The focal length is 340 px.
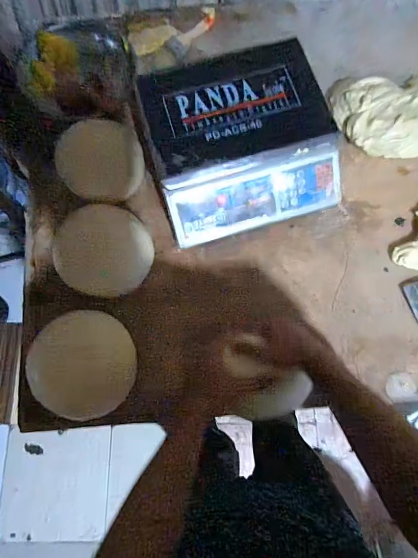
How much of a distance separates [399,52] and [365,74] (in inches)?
4.82

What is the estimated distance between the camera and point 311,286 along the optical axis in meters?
0.637

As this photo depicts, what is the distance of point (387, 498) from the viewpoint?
1.240ft

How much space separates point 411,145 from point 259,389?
0.571m

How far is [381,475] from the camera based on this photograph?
1.280 ft

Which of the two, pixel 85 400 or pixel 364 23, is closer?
pixel 85 400

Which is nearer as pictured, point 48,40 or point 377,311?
point 377,311

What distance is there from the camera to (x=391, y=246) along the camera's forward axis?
2.126 feet

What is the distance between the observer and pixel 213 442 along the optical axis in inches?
18.32

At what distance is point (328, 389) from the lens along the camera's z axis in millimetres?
463

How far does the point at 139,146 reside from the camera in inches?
26.83

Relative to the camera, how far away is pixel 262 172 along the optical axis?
1.963 feet

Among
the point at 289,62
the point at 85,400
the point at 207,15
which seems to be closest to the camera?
the point at 85,400

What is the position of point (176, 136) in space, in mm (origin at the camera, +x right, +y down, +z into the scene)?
(-58, -250, 593)

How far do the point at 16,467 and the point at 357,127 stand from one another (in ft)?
5.316

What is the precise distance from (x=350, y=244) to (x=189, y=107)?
0.398 metres

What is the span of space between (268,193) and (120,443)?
117.6 cm

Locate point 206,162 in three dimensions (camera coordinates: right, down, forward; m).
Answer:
(-0.005, -0.201, 0.583)

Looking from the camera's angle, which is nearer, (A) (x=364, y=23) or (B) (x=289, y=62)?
(B) (x=289, y=62)

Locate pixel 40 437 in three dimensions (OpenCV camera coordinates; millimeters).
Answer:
(-677, 636, 1359)

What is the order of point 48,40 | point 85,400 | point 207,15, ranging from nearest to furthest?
point 85,400 < point 48,40 < point 207,15

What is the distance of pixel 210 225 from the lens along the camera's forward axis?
0.625m

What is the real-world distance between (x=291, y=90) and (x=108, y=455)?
53.56 inches
